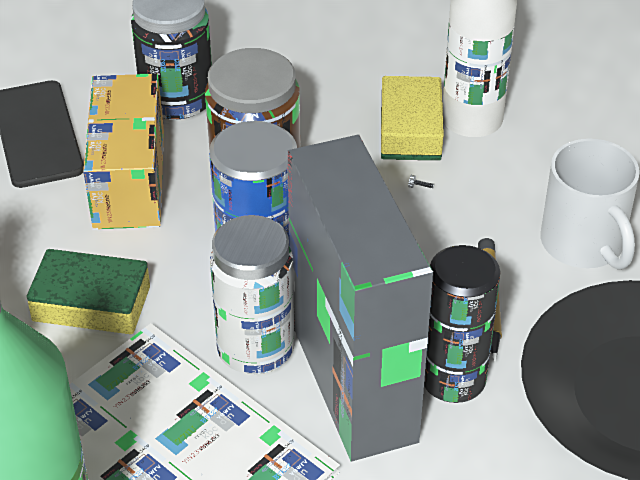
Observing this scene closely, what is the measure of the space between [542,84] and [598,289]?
0.987ft

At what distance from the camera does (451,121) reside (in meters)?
1.374

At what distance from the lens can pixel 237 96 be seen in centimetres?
124.1

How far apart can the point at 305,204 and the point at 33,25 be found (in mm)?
569

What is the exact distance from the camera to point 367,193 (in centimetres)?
103.5

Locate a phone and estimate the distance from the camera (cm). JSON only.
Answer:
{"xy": [38, 135], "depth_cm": 136.5}

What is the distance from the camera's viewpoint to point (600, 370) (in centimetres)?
116.7

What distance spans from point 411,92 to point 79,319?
1.301 feet

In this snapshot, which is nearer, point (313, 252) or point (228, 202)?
point (313, 252)

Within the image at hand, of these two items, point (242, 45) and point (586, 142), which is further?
point (242, 45)

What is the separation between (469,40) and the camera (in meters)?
1.296

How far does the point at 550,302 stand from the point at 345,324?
0.898 ft

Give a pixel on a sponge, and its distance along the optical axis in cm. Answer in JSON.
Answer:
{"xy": [411, 118], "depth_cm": 134.5}

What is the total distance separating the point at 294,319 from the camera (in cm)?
119.1

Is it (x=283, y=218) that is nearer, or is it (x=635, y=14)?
(x=283, y=218)

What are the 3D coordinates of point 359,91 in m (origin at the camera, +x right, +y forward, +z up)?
(0.039, 1.423, 0.148)

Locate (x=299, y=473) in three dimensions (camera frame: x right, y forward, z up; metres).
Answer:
(-0.016, 1.089, -0.177)

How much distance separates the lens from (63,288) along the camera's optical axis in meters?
1.193

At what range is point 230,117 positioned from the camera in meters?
1.250
